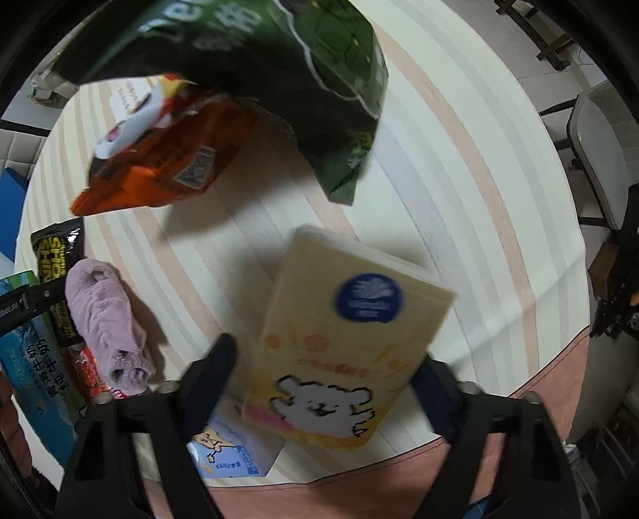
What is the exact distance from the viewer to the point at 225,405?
0.412 ft

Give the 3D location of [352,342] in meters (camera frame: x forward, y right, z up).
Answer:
(0.078, 0.011, -0.024)

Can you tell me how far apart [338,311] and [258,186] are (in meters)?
0.06

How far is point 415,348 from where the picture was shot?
0.08 m

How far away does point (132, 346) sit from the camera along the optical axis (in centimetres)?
12.8

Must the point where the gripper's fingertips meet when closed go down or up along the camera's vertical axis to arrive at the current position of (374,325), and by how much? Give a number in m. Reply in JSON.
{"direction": "up", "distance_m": 0.019}

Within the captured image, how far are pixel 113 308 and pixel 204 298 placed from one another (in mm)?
86

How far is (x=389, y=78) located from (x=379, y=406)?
14.1 centimetres

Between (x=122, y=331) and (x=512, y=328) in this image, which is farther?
(x=122, y=331)

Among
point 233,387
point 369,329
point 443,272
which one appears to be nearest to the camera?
point 369,329

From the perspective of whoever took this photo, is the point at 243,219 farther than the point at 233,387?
No

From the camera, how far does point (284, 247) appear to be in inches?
4.14

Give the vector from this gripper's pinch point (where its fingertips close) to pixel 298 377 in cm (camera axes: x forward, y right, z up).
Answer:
(-4.6, -0.8, -0.2)

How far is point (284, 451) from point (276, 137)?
188mm

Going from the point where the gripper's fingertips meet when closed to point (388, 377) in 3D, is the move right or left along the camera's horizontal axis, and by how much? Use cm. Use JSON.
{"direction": "right", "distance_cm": 2.4}

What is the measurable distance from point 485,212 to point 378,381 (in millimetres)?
87

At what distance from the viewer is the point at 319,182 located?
3.81 inches

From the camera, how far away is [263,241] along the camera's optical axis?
10.4 cm

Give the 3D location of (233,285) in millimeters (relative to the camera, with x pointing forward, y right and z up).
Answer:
(110, -40, -7)

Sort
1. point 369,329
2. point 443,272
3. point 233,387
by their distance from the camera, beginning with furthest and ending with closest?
point 233,387 → point 443,272 → point 369,329

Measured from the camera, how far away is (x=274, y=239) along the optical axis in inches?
4.08

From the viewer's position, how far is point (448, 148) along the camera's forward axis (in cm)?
8.8

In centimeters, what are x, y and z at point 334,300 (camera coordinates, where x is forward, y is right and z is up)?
(7.5, 0.5, -0.9)

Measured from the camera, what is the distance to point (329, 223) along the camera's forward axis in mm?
100

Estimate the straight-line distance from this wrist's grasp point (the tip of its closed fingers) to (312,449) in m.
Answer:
0.08

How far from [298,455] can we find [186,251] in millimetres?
150

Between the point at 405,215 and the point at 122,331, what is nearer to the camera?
the point at 405,215
